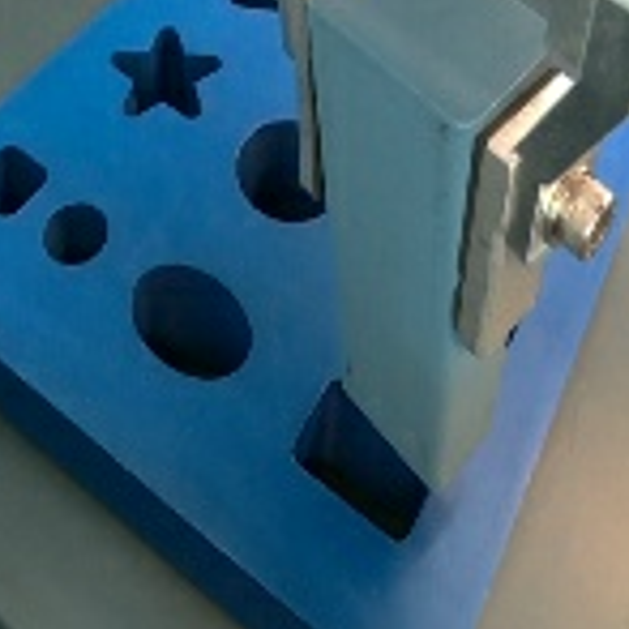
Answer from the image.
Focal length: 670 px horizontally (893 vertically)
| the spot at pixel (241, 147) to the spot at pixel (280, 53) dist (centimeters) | 4.7 |
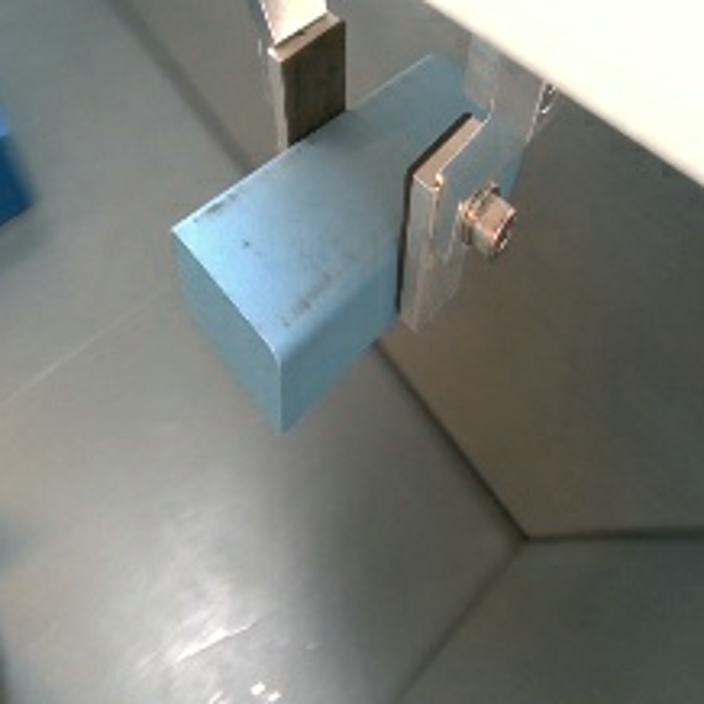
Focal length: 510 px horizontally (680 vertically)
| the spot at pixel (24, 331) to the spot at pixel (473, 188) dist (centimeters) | 33.2 |
